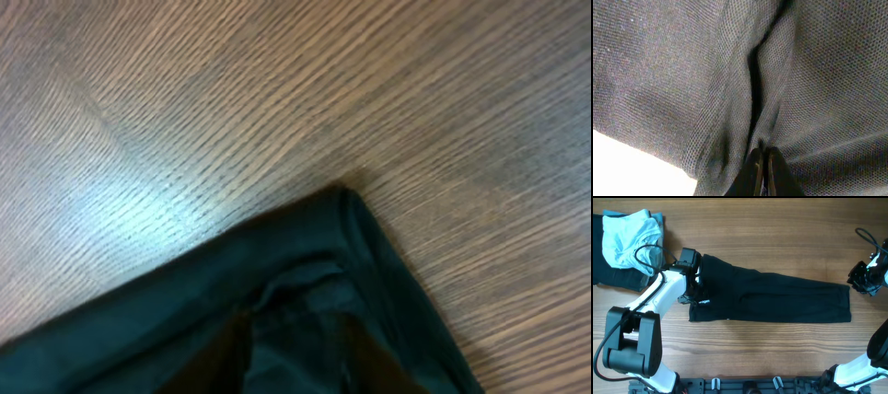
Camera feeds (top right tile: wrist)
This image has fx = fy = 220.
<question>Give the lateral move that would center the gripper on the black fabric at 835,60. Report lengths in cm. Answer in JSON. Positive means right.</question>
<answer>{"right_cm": 2.5}</answer>
